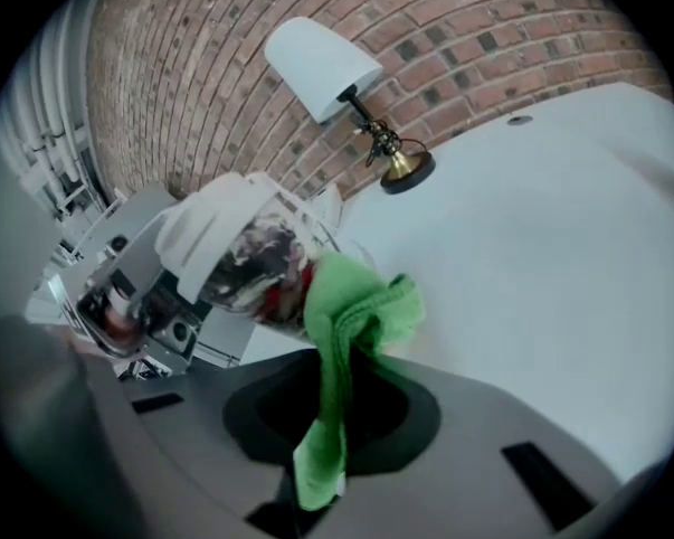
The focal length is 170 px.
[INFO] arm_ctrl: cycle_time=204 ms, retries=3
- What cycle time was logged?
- The logged cycle time was 204 ms.
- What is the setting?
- A white table by a brick wall
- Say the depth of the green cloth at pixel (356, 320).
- 96 millimetres
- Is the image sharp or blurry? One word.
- Blurry
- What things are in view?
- A lamp, a green cloth, a white basket-like container with items in it, a white tabletop and some gripper parts are in view.
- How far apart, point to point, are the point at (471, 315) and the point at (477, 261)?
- 61 millimetres
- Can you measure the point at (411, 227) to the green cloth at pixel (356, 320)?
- 208 millimetres
